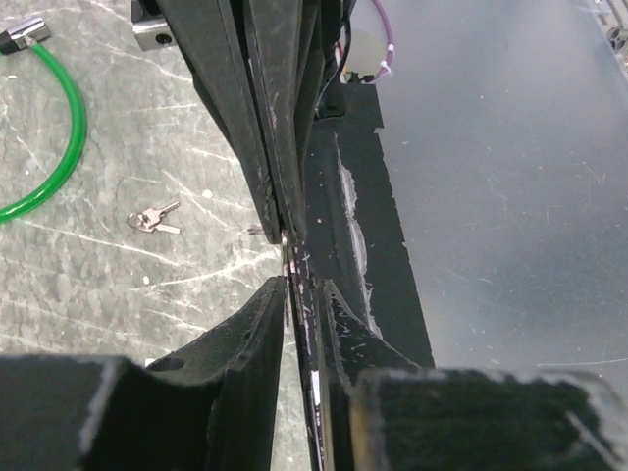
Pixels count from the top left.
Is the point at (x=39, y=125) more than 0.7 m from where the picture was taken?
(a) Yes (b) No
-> b
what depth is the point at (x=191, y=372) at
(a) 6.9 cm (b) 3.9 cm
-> a
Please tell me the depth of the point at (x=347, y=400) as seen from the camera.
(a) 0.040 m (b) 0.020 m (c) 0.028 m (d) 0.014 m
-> a
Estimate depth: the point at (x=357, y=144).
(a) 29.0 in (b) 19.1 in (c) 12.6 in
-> b
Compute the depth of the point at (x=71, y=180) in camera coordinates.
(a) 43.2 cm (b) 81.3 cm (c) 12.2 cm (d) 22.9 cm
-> a
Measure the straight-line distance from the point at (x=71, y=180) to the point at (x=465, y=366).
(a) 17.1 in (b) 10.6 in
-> a
